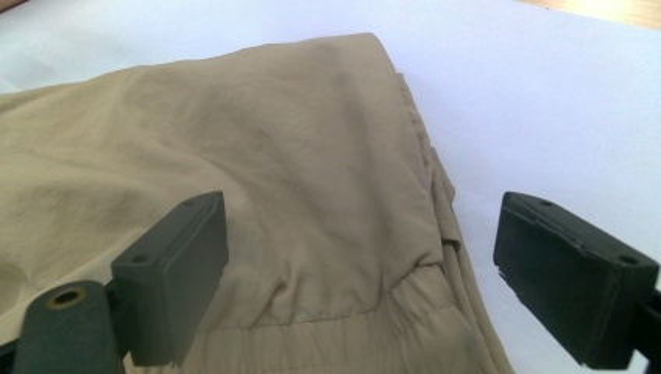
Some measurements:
**Question:** What depth would a depth sensor at the camera report for the surface at (198, 237)? Roughly is fine.
**Answer:** approximately 3 inches

**Question:** Estimate depth: the surface at (513, 17). Roughly is fine.
**Answer:** approximately 11 inches

**Question:** The surface at (125, 215) is how far from the camera? Roughly is fine.
**Answer:** approximately 6 inches

**Question:** Guess how far the surface at (304, 89) is from the lens. Roughly is fine.
**Answer:** approximately 8 inches

**Question:** dist the surface at (342, 165) to the surface at (518, 176)? Roughly is fine.
**Answer:** approximately 4 inches

**Question:** I need to know which is nearer the camera, the surface at (590, 47) or the surface at (342, 165).
**Answer:** the surface at (342, 165)

